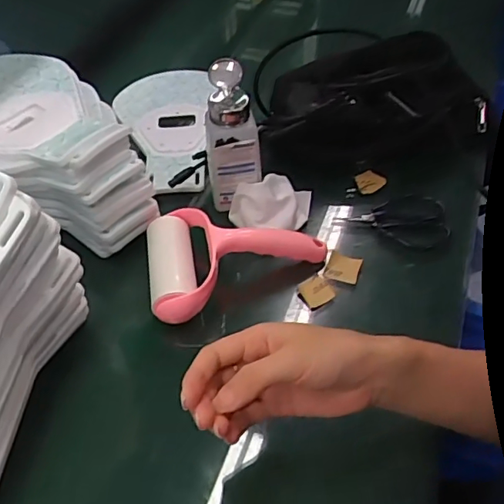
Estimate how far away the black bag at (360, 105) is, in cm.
63.9
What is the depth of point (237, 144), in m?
0.536
